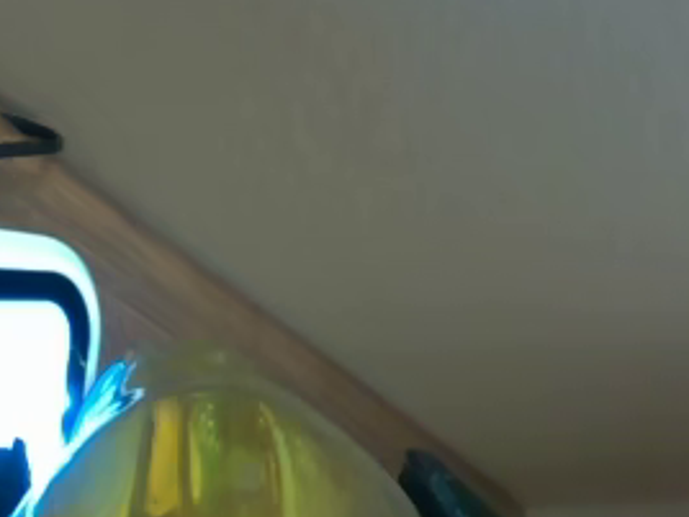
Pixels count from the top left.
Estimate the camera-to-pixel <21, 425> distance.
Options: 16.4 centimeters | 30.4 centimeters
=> 16.4 centimeters
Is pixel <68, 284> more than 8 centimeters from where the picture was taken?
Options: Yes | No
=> Yes
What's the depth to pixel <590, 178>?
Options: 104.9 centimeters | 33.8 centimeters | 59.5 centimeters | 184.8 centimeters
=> 33.8 centimeters
